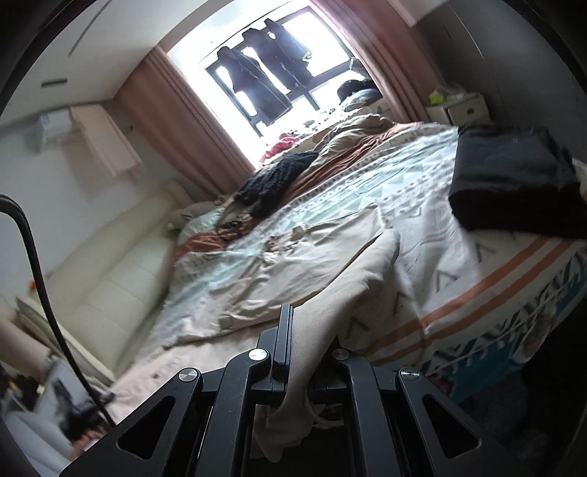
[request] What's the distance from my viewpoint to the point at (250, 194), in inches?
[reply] 55.1
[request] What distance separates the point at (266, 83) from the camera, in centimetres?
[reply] 173.6
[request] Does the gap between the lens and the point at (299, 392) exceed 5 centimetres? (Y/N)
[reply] Y
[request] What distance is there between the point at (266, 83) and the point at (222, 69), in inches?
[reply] 38.5
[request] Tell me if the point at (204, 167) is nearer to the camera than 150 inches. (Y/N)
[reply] Y
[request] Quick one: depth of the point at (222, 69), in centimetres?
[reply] 204.2
